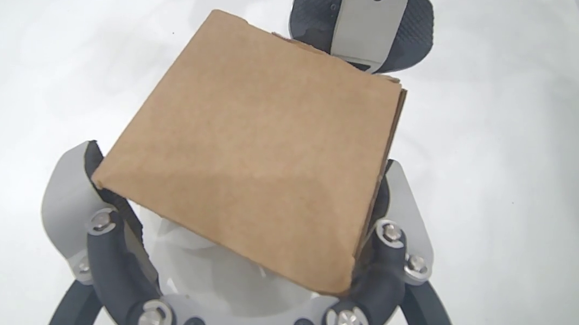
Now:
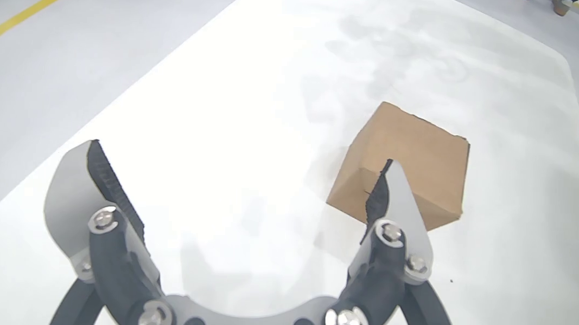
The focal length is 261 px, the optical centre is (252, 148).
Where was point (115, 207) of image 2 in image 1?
on the gripper
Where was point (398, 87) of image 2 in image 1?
out of view
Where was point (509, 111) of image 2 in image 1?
[479, 6]
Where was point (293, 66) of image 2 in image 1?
[131, 0]
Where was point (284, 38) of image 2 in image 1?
out of view
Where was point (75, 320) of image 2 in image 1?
on the gripper
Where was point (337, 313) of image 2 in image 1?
on the gripper
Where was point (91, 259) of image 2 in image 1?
on the gripper
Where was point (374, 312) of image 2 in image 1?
on the gripper
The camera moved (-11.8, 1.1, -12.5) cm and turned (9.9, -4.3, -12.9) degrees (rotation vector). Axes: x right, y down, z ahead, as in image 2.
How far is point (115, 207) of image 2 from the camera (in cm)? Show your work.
Match in image 1: it moves with the camera, so can't triangulate
Depth by eye: about 8.8 cm
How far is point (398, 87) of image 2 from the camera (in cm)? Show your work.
Match in image 1: out of view, so can't triangulate
Depth by eye: about 36.4 cm
